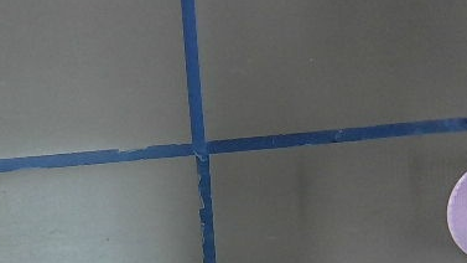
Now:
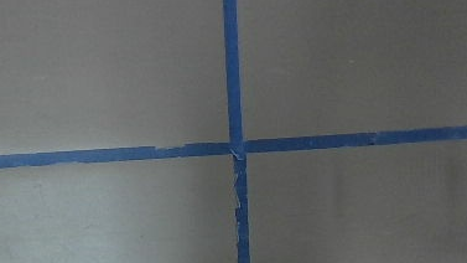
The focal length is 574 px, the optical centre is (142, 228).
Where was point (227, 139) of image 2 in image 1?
[189, 140]
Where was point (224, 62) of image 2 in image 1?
[184, 63]
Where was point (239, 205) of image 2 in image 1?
[203, 206]
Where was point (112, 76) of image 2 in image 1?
[72, 80]
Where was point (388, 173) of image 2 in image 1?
[351, 170]
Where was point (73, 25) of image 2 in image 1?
[32, 30]
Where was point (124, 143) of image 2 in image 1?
[86, 147]
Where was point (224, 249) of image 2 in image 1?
[190, 251]
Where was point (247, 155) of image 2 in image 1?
[209, 156]
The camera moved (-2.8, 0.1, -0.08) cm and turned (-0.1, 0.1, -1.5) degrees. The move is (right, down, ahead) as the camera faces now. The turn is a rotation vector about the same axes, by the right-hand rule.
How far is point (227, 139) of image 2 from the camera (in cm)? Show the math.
Match in image 1: (189, 140)
Lens distortion: small
With the camera's turn undone = (189, 140) rotated by (0.1, -0.1, 1.5) degrees = (190, 140)
Disparity in x = 190 - 227 = -37 px
Pixels from centre = 190 - 142 = 48 px
Depth = (focal length * move right - pixels from centre * move ahead) / disparity = (574 * (-2.8) - 48 * (-0.08)) / (-37) = (-1607.2 - (-3.84)) / (-37) = -1603.36 / (-37) = 43.3 cm
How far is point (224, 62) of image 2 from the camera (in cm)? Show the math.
Match in image 1: (184, 63)
Lens distortion: small
With the camera's turn undone = (184, 63) rotated by (0.1, -0.1, 1.5) degrees = (187, 63)
Disparity in x = 187 - 224 = -37 px
Pixels from centre = 187 - 142 = 45 px
Depth = (focal length * move right - pixels from centre * move ahead) / disparity = (574 * (-2.8) - 45 * (-0.08)) / (-37) = (-1607.2 - (-3.6)) / (-37) = -1603.6 / (-37) = 43.3 cm
